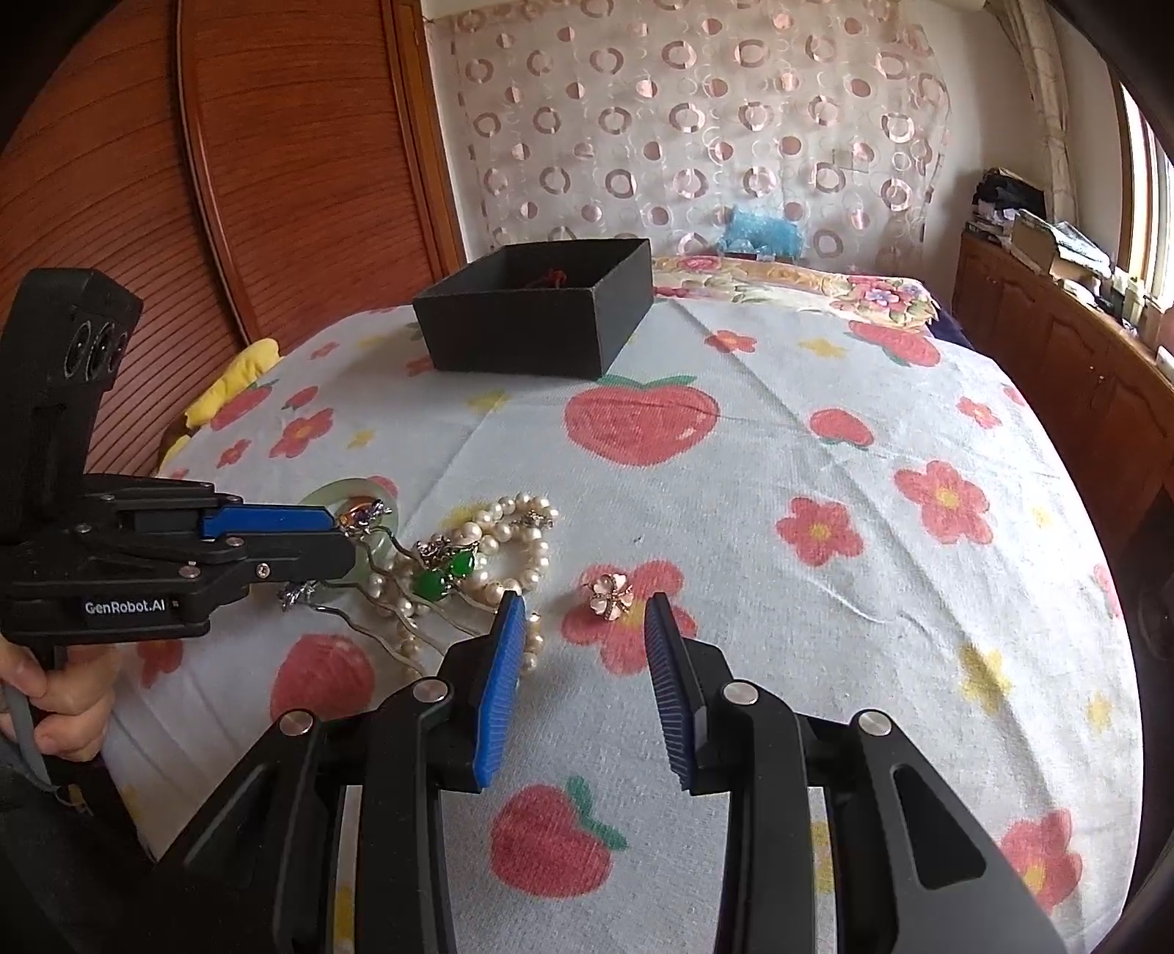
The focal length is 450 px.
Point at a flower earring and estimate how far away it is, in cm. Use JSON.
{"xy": [610, 593], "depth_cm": 14.3}
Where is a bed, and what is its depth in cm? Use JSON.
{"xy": [807, 588], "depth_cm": 14.2}
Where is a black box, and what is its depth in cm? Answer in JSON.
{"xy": [528, 316], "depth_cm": 24.1}
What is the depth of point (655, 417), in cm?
22.3
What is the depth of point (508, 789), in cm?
10.7
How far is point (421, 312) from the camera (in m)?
0.264
